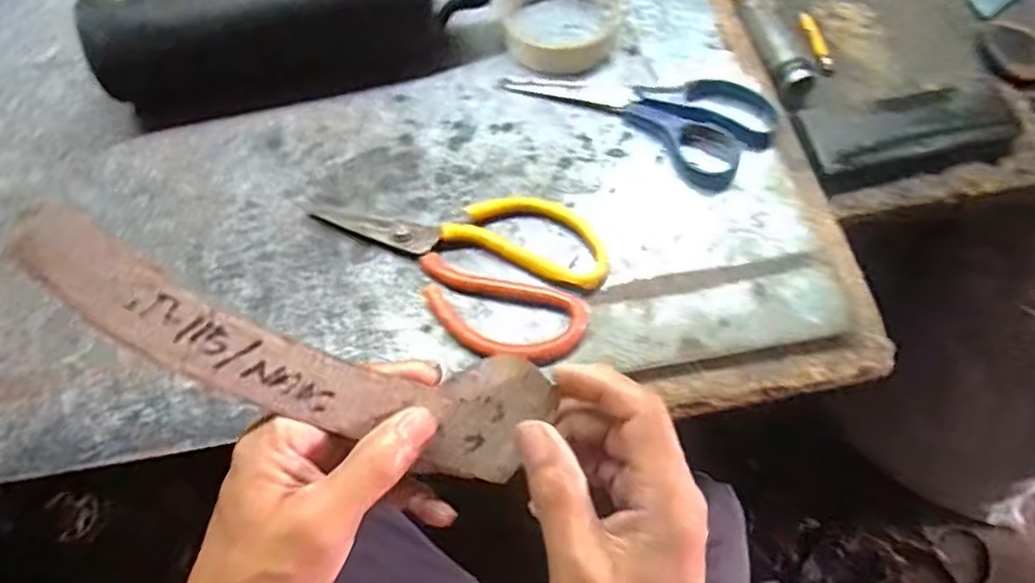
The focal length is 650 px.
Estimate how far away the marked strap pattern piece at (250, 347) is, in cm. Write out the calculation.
Edges: (10, 241), (551, 419)
Real span across the view ≈ 23.0 cm
Apparent span = √((551 - 10)² + (419 - 241)²) = 570 px
Distance from the camera = focal length × real span / apparent span = 650 × 23.0 / 570 = 26.2 cm
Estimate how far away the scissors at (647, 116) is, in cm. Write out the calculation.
Edges: (503, 78), (724, 190)
Real span across the view ≈ 16.3 cm
Apparent span = √((724 - 503)² + (190 - 78)²) = 248 px
Distance from the camera = focal length × real span / apparent span = 650 × 16.3 / 248 = 42.7 cm
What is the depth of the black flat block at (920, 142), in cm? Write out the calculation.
Edges: (806, 154), (1013, 112)
Real span across the view ≈ 14.7 cm
Apparent span = √((1013 - 806)² + (154 - 112)²) = 211 px
Distance from the camera = focal length × real span / apparent span = 650 × 14.7 / 211 = 45.3 cm
